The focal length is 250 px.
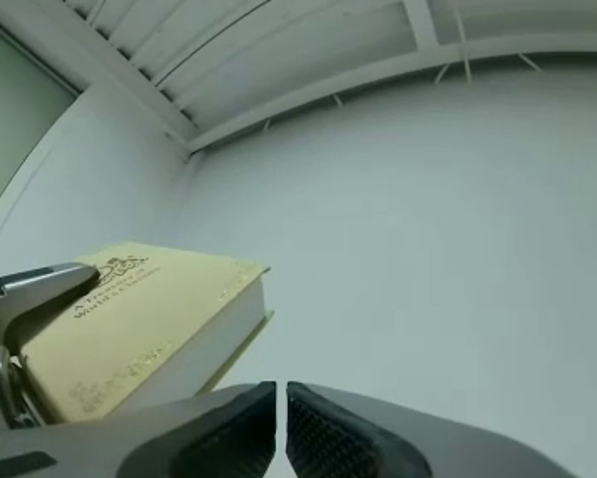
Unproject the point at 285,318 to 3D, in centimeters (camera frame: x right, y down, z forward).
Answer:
(-4.9, 29.7, 91.3)

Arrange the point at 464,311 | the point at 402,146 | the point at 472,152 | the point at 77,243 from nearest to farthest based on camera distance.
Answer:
the point at 464,311, the point at 472,152, the point at 402,146, the point at 77,243

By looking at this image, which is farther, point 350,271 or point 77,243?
point 77,243

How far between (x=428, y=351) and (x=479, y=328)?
0.154 m

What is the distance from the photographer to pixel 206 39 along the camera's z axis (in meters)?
1.354

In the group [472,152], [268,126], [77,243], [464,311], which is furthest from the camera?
[268,126]

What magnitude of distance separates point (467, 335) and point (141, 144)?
2.235 m

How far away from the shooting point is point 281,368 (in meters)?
0.813

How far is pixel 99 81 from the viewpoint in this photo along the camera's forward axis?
1386 mm

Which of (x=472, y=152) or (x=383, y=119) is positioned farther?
(x=383, y=119)

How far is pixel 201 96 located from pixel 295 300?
5.750 feet

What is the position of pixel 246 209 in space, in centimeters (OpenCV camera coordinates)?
(-28.4, -16.2, 136.6)

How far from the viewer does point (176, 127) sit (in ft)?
6.231

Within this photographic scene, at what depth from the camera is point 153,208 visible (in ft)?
5.735

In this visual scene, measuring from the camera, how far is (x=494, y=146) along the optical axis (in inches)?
32.59

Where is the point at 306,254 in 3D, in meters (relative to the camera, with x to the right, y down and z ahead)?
(0.034, 0.064, 1.014)

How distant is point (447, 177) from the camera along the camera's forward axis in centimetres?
87.2

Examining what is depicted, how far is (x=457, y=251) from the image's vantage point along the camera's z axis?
0.729 meters

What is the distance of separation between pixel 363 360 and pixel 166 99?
2285 millimetres

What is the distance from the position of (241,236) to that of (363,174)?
66.9cm

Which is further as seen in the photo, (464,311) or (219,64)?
(219,64)

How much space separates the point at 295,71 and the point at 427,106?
0.865 metres

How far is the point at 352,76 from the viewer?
1.253 metres
